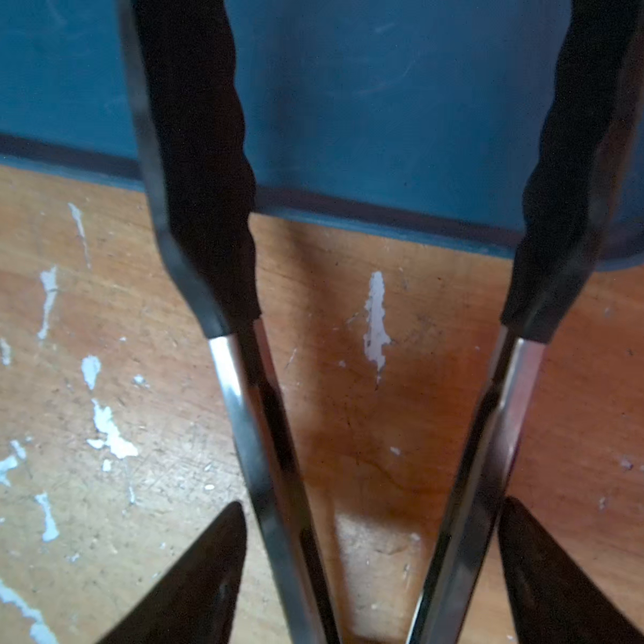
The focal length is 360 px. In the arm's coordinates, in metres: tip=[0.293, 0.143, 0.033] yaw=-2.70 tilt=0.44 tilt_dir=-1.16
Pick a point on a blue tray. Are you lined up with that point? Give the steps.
Blue tray: at (398, 97)
Going straight down, the gripper lands at: (375, 481)
Offset right in the picture ≈ 0.006 m
Offset up in the picture ≈ 0.110 m
Picture right, in the arm's axes = (cos(yaw), sin(yaw)) = (cos(-2.70), sin(-2.70)) = (-0.904, -0.427)
Picture up, in the arm's axes = (-sin(yaw), cos(yaw)) = (0.427, -0.904)
Move = offset right * picture right + offset up * picture up = 0.006 * (-0.904, -0.427) + 0.110 * (0.427, -0.904) = (0.042, -0.102) m
Goal = tip + move = (0.293, 0.143) + (0.042, -0.102) = (0.335, 0.041) m
Distance to move = sqrt(0.042^2 + (-0.102)^2) = 0.110 m
Lined up (within 0.02 m)? 0.110 >= 0.02, so no
